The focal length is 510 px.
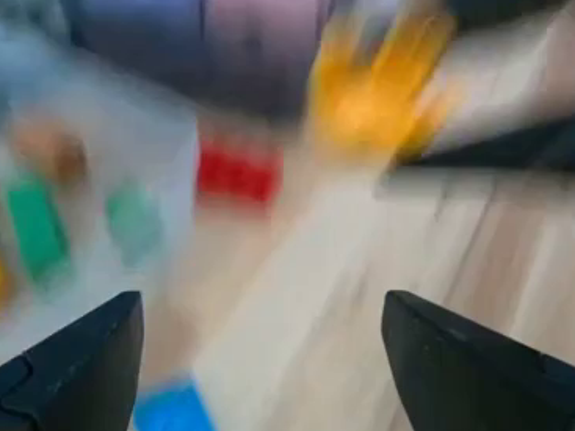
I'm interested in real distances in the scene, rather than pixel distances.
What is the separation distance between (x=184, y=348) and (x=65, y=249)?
83 mm

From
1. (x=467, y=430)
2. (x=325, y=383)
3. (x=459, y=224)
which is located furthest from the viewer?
(x=459, y=224)

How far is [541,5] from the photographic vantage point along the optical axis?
16.0 centimetres

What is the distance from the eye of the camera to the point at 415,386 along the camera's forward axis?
95 mm

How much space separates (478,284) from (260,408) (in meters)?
0.140

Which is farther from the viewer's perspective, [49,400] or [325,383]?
[325,383]

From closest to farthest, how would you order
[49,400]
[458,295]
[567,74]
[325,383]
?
1. [49,400]
2. [325,383]
3. [458,295]
4. [567,74]

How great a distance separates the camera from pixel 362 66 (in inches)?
5.48

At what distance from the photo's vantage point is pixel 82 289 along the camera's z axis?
22.4 centimetres

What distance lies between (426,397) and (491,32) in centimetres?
11.7

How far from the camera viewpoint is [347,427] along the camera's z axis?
24.0cm

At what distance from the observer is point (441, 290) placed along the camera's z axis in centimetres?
29.1

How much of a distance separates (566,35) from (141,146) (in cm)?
36.3

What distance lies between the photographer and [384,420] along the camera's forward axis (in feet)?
0.799

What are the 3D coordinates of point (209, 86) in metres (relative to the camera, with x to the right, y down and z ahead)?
(-0.055, -0.089, 0.351)

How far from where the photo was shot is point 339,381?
254 mm

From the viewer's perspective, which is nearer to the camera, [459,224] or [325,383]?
[325,383]

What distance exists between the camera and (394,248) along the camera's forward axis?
306 millimetres

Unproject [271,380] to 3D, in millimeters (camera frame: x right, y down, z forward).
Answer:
(-8, 82, 251)

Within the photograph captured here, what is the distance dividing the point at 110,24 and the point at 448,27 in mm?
264

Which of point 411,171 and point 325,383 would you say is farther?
point 325,383

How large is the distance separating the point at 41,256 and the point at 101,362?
197mm

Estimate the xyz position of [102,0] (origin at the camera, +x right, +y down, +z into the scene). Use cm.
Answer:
(-12.3, -14.3, 32.7)
